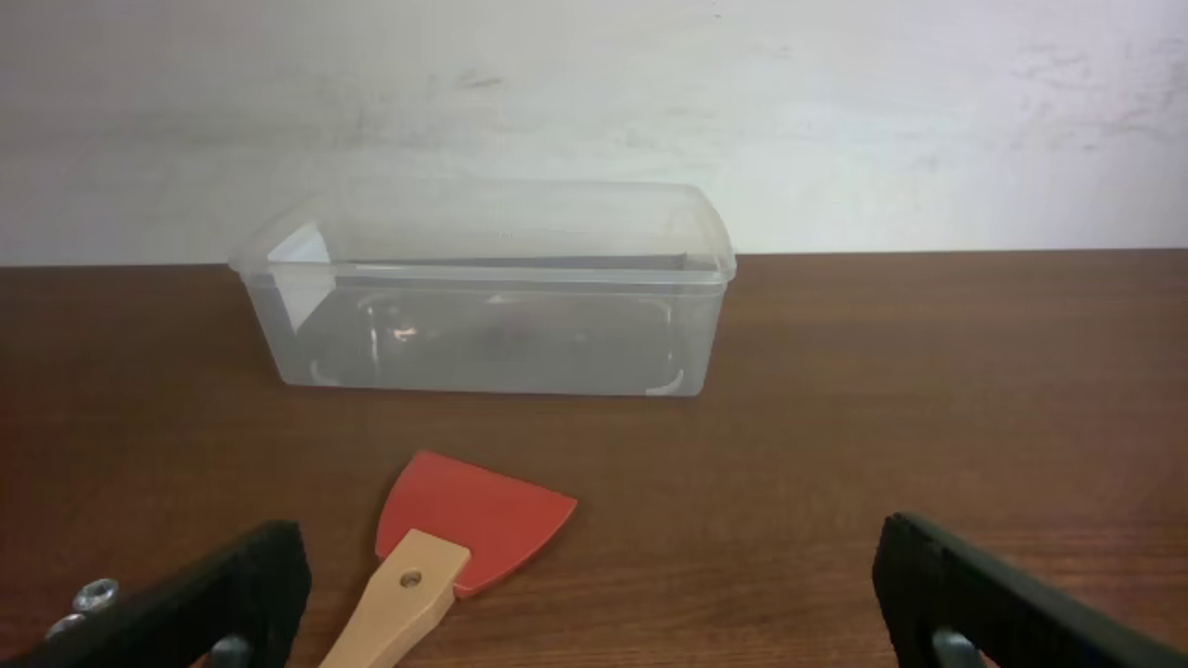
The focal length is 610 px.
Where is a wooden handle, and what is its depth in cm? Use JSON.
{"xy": [405, 602], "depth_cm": 25.8}
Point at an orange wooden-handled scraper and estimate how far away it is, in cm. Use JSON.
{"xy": [468, 520], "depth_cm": 30.1}
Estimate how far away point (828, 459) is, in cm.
36.4
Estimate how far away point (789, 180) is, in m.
0.612
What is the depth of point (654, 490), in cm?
33.9
